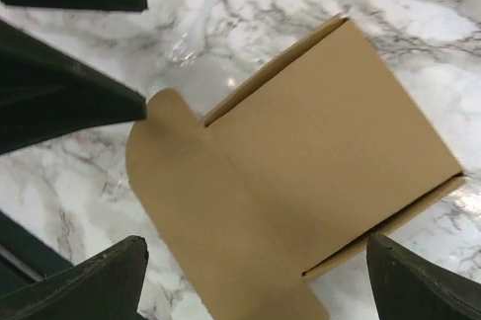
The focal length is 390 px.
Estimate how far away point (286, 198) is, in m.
0.217
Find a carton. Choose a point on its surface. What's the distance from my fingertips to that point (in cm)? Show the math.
Where the fingertips would meet: at (254, 242), depth ≈ 14.9 cm
Carton: at (264, 193), depth ≈ 22.0 cm
Ahead = object depth - fingertip depth = 22.0 - 14.9 = 7.1 cm
Right of the fingertips ≈ 0.3 cm
Down from the fingertips ≈ -1.8 cm
Straight-line distance = √(ahead² + right² + down²) = √(7.1² + 0.3² + (-1.8)²) = 7.3 cm
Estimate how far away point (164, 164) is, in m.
0.232
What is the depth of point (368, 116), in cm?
20.8
